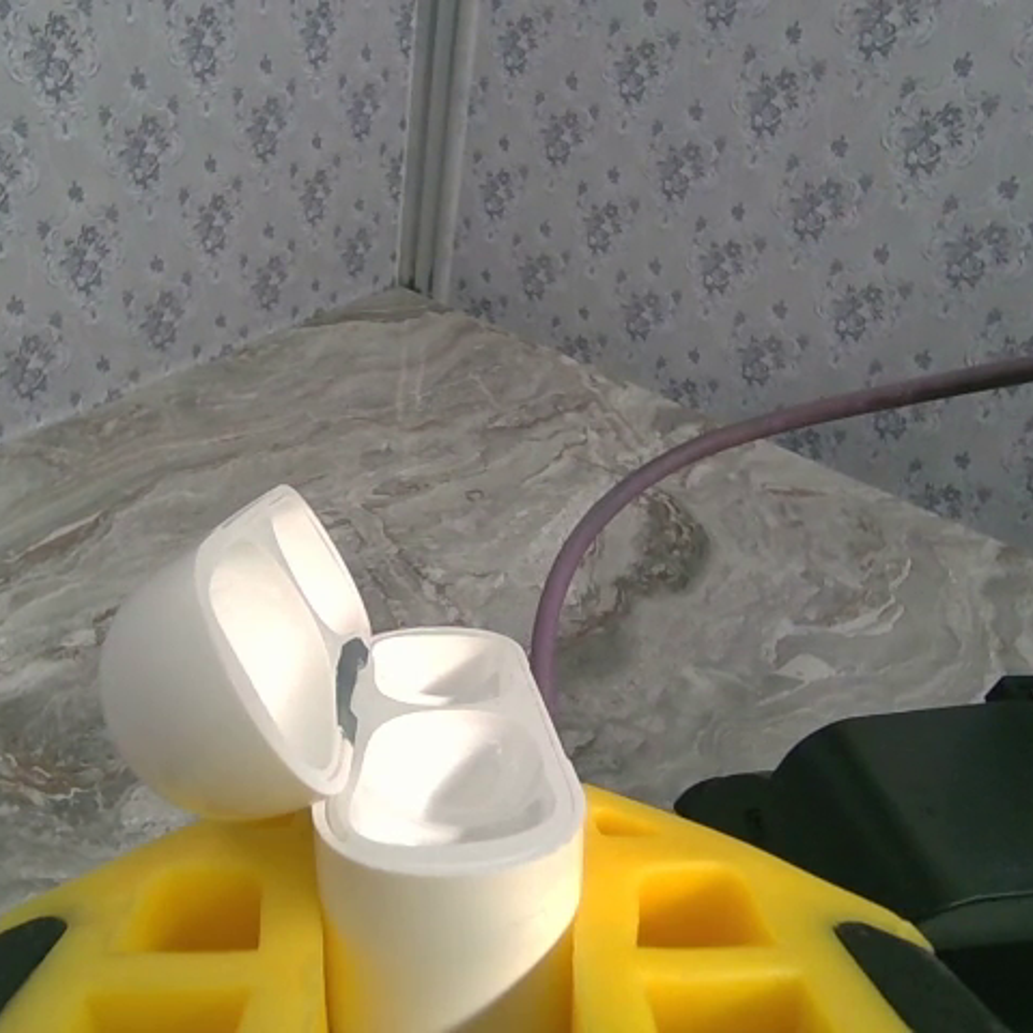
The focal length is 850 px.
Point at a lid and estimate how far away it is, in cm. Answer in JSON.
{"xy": [235, 655], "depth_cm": 5.8}
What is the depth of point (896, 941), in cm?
5.9
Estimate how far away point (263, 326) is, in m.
0.767
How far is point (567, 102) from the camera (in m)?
0.735
